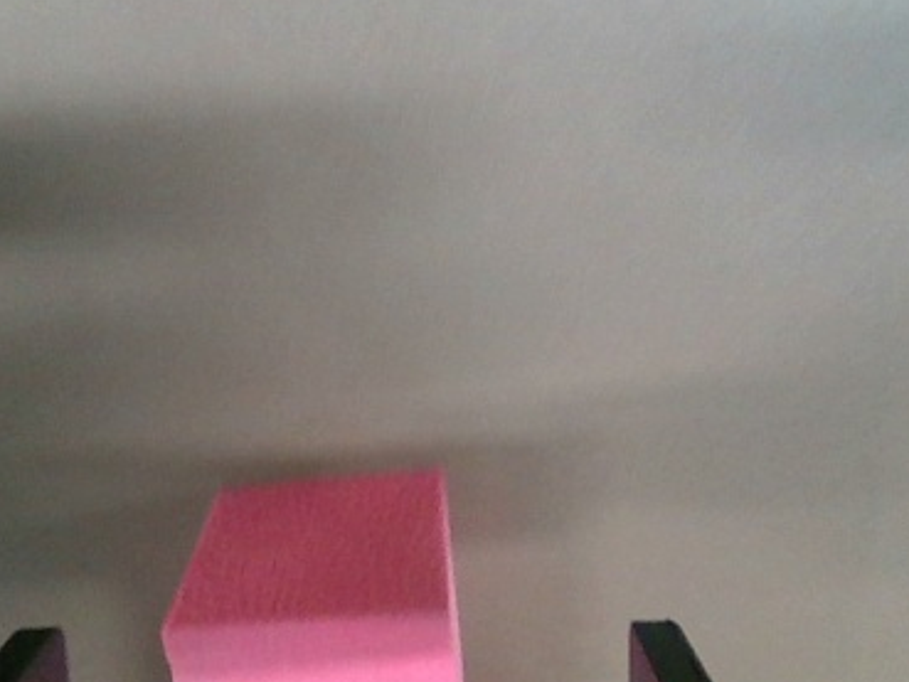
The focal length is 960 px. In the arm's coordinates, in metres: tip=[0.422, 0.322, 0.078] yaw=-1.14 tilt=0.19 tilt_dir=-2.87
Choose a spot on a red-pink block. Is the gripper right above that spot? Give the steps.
Red-pink block: at (314, 619)
Where the gripper would land: (377, 428)
Offset right in the picture ≈ -0.009 m
Offset up in the picture ≈ -0.016 m
Picture right, in the arm's axes = (cos(yaw), sin(yaw)) = (cos(-1.14), sin(-1.14)) = (0.418, -0.909)
Picture up, in the arm's axes = (-sin(yaw), cos(yaw)) = (0.909, 0.418)
Move = offset right × picture right + offset up × picture up = -0.009 × (0.418, -0.909) + (-0.016) × (0.909, 0.418) = (-0.018, 0.001) m
New position = tip + move = (0.422, 0.322) + (-0.018, 0.001) = (0.404, 0.323) m
Length of the move = √((-0.018)² + 0.001²) = 0.018 m
Lined up (within 0.02 m)? 0.018 < 0.02, so yes
